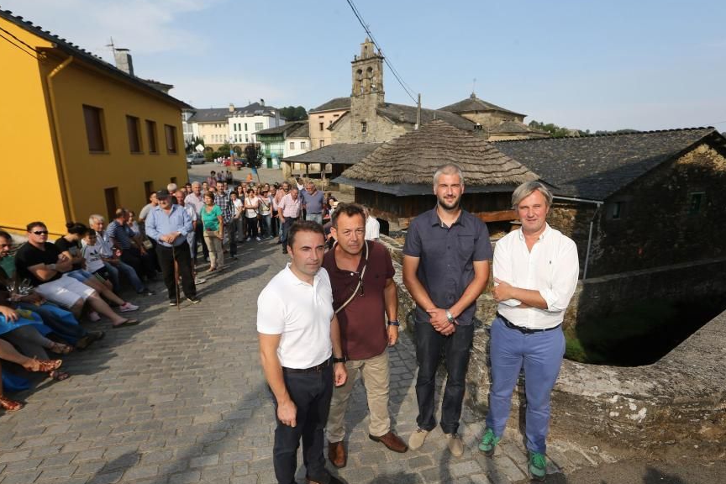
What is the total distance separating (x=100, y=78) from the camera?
41.5 ft

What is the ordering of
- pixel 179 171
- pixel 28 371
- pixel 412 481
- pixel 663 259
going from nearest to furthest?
pixel 412 481
pixel 28 371
pixel 663 259
pixel 179 171

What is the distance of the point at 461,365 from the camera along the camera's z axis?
315cm

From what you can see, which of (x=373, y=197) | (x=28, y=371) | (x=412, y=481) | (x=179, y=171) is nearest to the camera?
(x=412, y=481)

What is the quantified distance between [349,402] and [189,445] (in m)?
1.54

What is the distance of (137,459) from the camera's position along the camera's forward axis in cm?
315

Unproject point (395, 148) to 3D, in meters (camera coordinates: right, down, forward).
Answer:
(0.66, -1.87, 7.78)

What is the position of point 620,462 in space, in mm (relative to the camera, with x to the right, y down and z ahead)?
(2018, 1726, 2911)

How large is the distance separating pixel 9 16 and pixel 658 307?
22.5 m

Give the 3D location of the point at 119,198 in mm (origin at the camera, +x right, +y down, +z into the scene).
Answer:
(-8552, -1509, 13714)

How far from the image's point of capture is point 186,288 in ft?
23.7

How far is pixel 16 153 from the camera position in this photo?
34.4 ft

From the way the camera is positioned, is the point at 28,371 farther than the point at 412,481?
Yes

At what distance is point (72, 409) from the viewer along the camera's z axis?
3875 millimetres

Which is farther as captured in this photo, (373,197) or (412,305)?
(373,197)

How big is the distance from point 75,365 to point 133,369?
75cm

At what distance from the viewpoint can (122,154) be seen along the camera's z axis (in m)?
14.0

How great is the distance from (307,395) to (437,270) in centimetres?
136

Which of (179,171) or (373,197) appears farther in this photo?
(179,171)

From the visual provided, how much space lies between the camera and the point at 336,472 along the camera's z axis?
300 centimetres

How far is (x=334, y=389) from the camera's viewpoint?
299 centimetres

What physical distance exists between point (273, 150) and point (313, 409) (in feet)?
210

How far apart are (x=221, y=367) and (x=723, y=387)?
496 cm
